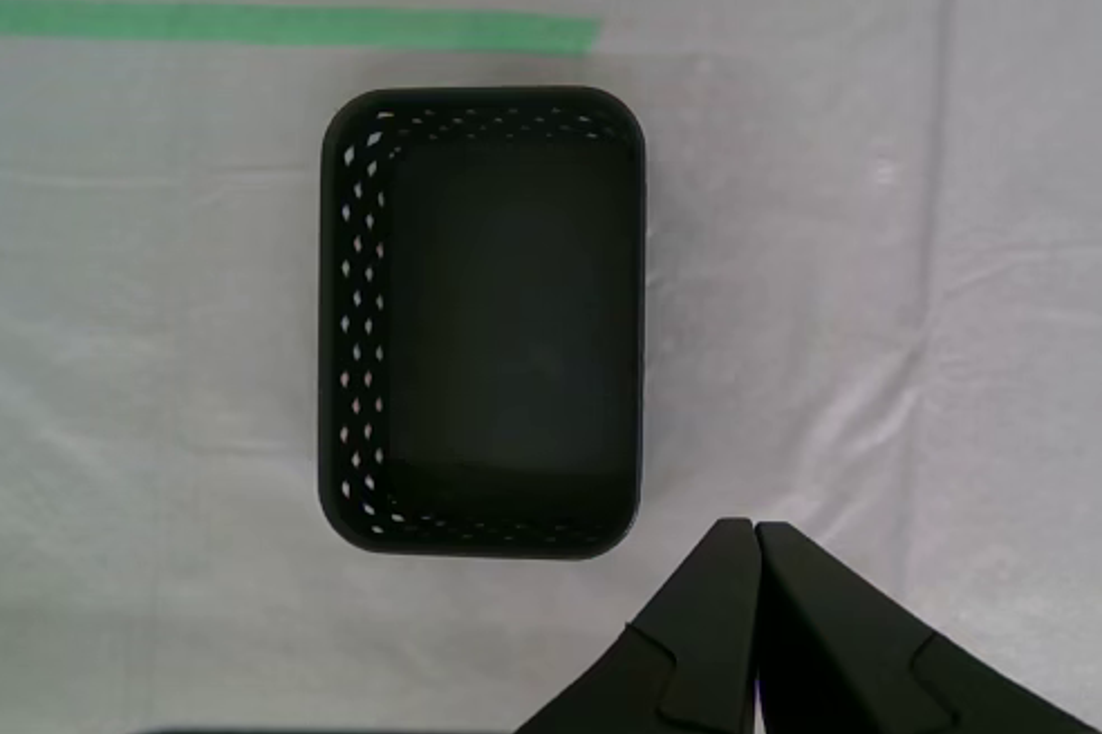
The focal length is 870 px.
width of the black basket at (x=480, y=213) = 14.1 centimeters
the black basket at (x=480, y=213) distance to camera = 41.8 centimeters
